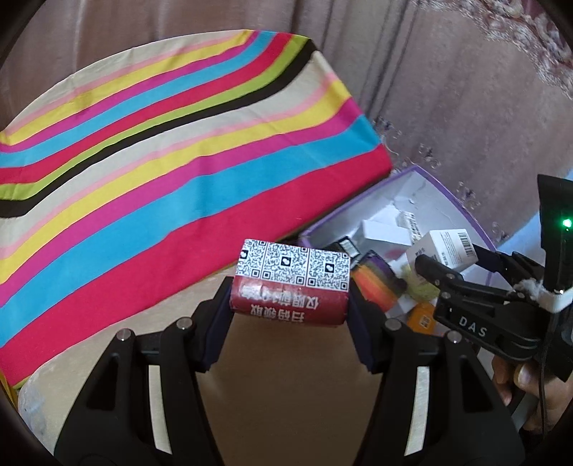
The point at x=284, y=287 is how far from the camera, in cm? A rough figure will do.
10 centimetres.
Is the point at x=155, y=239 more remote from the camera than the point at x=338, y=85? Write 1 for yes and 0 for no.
0
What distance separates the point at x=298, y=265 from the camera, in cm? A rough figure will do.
11 centimetres.
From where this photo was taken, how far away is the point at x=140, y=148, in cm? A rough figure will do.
30 centimetres.
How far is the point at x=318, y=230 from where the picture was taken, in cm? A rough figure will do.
26 centimetres.
